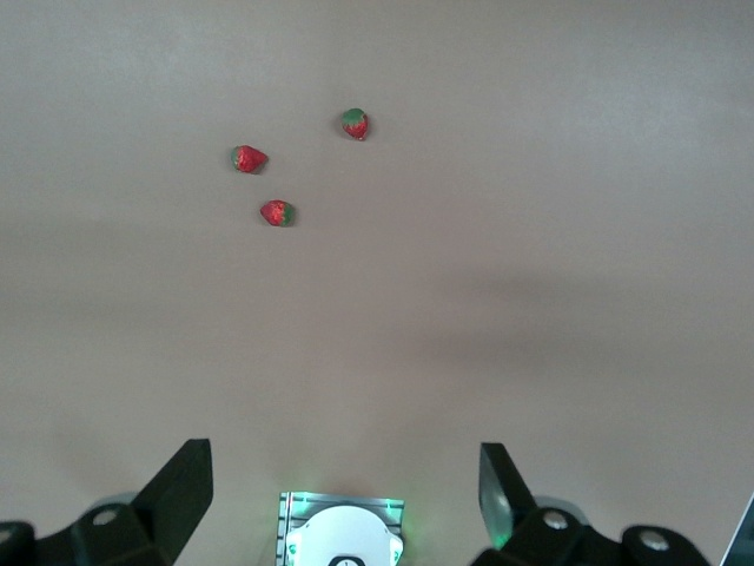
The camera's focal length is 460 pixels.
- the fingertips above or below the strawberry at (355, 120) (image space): below
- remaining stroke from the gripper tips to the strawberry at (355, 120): 39.5 cm
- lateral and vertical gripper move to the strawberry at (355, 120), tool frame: 1.4 cm left / 20.7 cm up
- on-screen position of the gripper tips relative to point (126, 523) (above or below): above
